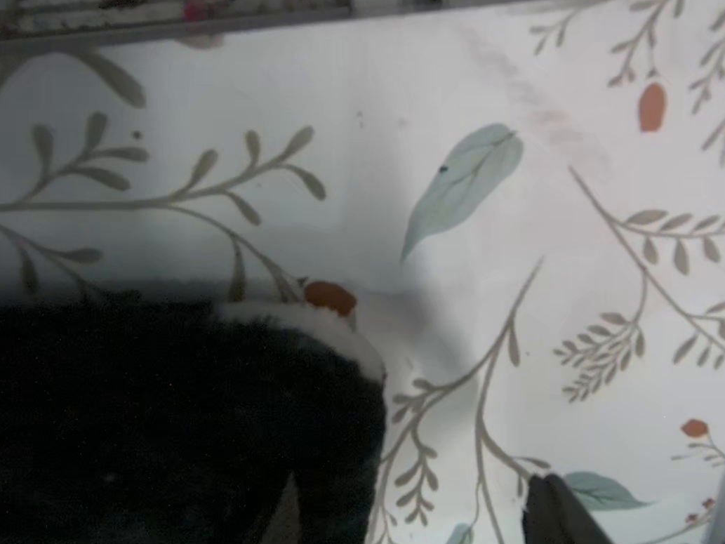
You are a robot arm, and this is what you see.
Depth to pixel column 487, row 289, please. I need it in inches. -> approx. 4 inches
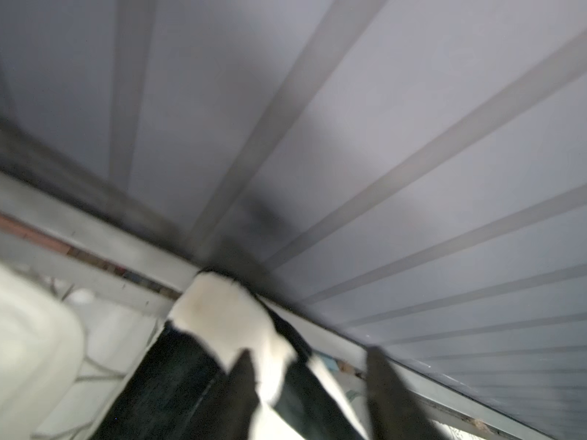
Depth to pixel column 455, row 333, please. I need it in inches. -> approx. 8 inches
